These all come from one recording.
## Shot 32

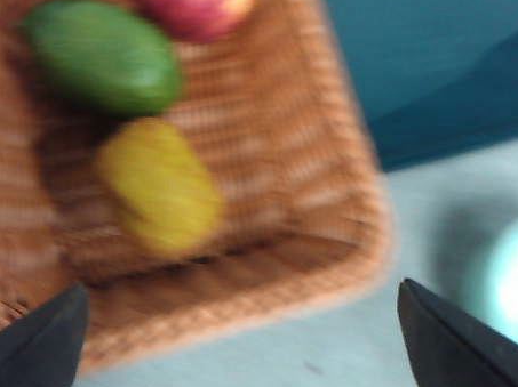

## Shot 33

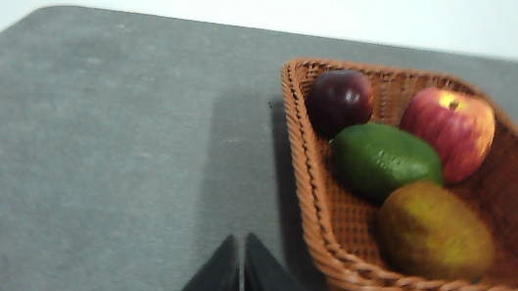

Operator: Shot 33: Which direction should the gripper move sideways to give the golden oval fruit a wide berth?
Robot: Left
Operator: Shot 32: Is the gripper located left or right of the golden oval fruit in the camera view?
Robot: Right
